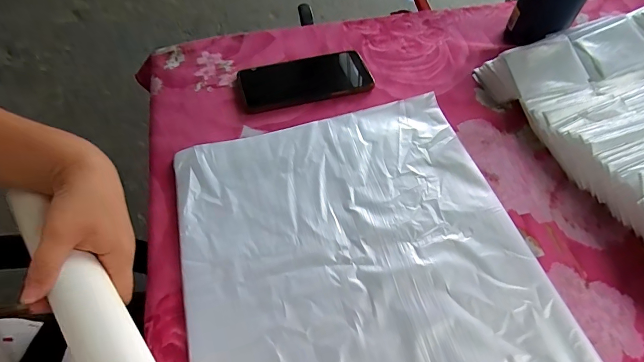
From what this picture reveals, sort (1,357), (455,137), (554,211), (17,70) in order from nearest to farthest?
1. (1,357)
2. (554,211)
3. (455,137)
4. (17,70)

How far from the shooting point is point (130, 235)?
31.6cm

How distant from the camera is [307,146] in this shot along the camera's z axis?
41.1 cm

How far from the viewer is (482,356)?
0.963 feet

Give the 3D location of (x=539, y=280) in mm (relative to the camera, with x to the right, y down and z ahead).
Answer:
(189, 87, 328)

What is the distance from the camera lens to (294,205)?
372mm

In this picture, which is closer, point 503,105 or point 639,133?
point 639,133

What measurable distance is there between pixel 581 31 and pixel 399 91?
0.778 feet

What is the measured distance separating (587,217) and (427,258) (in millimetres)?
171

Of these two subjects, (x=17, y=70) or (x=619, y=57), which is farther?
(x=17, y=70)

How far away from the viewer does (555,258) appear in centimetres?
34.6

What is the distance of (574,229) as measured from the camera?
362 mm

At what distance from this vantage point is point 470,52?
51.0cm

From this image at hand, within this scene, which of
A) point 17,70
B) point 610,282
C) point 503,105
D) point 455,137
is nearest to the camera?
point 610,282

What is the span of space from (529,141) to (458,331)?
0.24 meters

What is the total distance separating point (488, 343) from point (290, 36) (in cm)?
45.5

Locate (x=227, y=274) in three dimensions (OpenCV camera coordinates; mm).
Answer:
(-84, 83, 334)

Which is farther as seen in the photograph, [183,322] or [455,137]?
[455,137]

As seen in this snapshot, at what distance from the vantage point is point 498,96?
0.46 meters

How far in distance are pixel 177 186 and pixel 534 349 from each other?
1.140 feet

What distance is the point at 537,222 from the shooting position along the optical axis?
367 mm

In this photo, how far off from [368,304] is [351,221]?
8.0 centimetres

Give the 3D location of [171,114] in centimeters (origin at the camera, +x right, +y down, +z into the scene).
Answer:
(-17.9, -7.9, 44.8)
